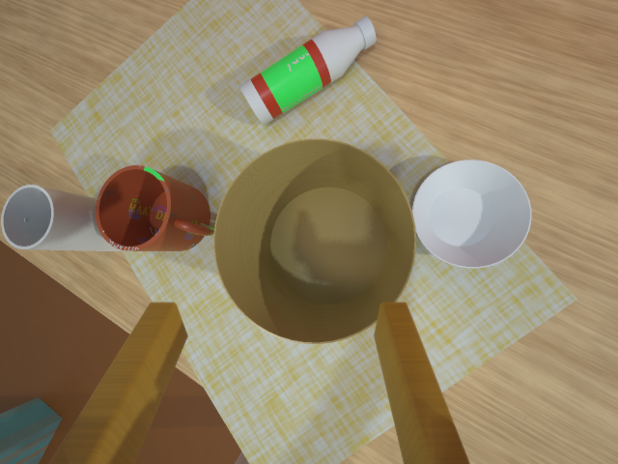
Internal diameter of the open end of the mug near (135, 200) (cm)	8.4 cm
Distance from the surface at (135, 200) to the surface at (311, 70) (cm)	26.7 cm
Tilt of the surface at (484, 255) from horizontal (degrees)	52 degrees
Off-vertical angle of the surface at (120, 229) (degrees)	0 degrees
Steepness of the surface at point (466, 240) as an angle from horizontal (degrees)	1 degree
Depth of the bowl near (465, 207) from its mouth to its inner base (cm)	2.8 cm
